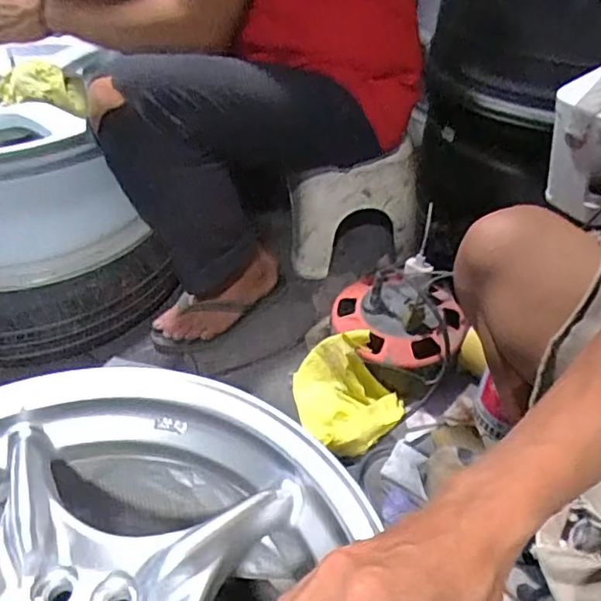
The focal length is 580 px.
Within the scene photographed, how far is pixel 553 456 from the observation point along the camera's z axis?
12.86 inches

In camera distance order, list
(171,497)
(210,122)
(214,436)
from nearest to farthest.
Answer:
(214,436), (171,497), (210,122)

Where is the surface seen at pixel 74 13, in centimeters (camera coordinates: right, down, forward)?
(-29.7, -37.8, 75.8)

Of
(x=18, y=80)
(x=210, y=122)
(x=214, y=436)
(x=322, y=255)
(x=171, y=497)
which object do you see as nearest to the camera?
(x=214, y=436)

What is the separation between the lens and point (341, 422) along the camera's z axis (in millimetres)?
800

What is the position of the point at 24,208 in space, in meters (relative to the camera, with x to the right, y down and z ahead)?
(-0.368, -0.122, 0.767)

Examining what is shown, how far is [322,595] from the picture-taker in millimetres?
288

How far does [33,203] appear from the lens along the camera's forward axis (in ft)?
2.503

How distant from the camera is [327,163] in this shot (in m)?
0.896

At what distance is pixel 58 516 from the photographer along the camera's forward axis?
1.262 ft

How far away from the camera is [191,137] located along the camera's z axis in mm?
699

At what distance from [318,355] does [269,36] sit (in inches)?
17.57

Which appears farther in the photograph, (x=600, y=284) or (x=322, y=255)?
(x=322, y=255)

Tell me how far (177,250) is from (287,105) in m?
0.283

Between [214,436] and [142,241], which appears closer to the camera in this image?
[214,436]

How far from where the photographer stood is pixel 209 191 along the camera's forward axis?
0.793 m

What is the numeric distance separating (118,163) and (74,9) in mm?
216

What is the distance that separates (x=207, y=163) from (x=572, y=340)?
19.01 inches

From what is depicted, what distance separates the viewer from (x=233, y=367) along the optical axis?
92.4cm

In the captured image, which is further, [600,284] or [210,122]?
[210,122]

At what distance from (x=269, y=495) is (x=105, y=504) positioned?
18.9 centimetres

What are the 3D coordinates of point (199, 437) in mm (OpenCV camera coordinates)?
(-79, 108, 450)

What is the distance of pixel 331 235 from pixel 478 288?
54.3cm
